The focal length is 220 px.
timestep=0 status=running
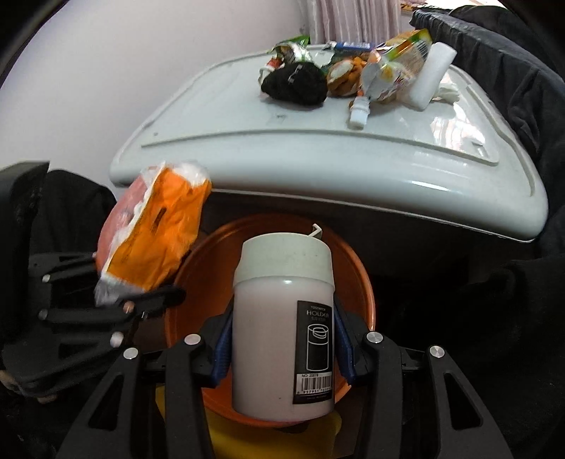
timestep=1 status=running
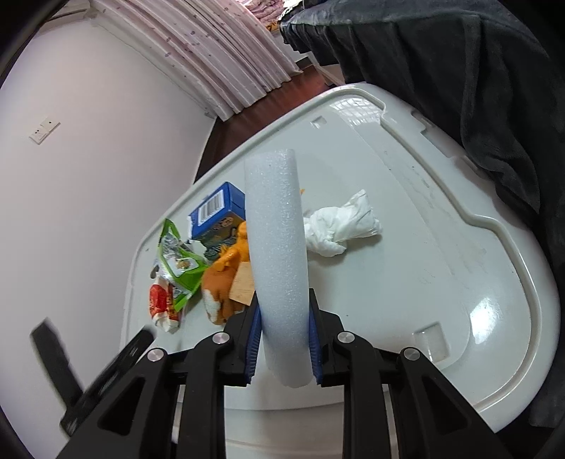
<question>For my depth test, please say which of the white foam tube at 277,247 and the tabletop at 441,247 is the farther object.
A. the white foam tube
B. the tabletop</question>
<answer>B</answer>
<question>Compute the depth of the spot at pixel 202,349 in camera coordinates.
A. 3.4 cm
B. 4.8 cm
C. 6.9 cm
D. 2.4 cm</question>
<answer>C</answer>
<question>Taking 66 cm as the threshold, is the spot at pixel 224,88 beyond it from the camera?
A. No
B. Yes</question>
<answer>B</answer>
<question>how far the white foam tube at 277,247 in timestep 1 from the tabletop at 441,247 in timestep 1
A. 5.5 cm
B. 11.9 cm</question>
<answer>B</answer>
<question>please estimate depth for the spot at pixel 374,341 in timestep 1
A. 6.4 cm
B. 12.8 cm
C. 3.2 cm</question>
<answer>B</answer>
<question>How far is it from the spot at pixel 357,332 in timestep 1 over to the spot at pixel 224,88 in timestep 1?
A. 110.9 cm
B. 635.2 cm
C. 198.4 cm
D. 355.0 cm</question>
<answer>C</answer>
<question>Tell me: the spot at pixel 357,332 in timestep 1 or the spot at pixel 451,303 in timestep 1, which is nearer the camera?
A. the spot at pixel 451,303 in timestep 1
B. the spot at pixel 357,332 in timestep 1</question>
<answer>A</answer>
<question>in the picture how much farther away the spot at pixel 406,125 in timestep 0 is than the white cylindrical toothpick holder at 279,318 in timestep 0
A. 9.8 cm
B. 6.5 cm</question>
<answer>A</answer>
